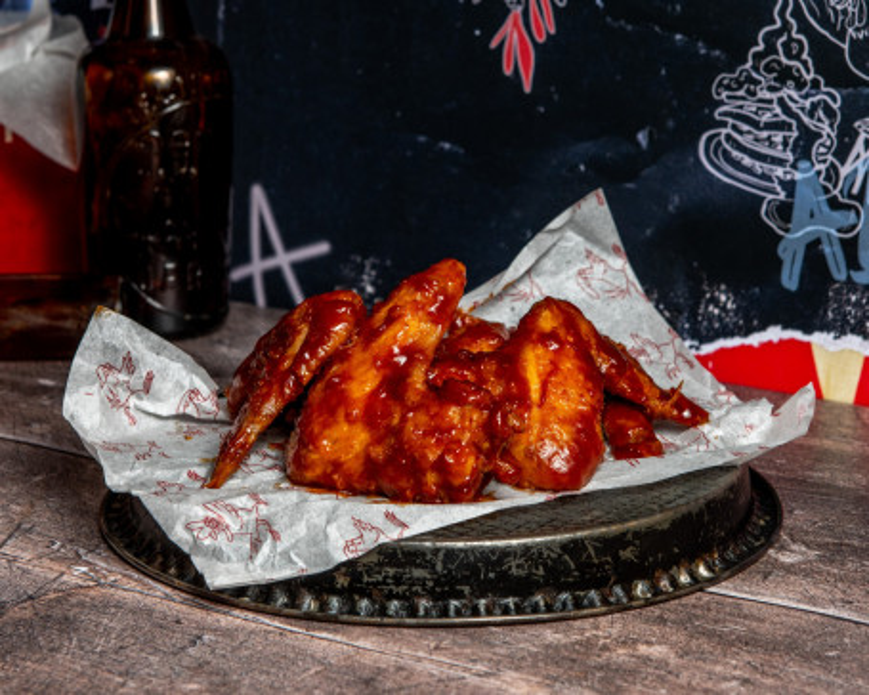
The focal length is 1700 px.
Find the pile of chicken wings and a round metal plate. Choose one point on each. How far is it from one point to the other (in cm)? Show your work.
Pile of chicken wings: pixel (444, 398), depth ≈ 64.2 cm
Round metal plate: pixel (507, 558), depth ≈ 60.9 cm
Offset across the image ≈ 6.1 cm
Depth offset = 64.2 − 60.9 = 3.3 cm
Total distance = √(offset across the image² + depth offset²) = √(6.1² + 3.3²) = 6.9 cm
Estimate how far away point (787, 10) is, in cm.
86.4
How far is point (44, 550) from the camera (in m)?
0.652
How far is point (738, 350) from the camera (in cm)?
91.2
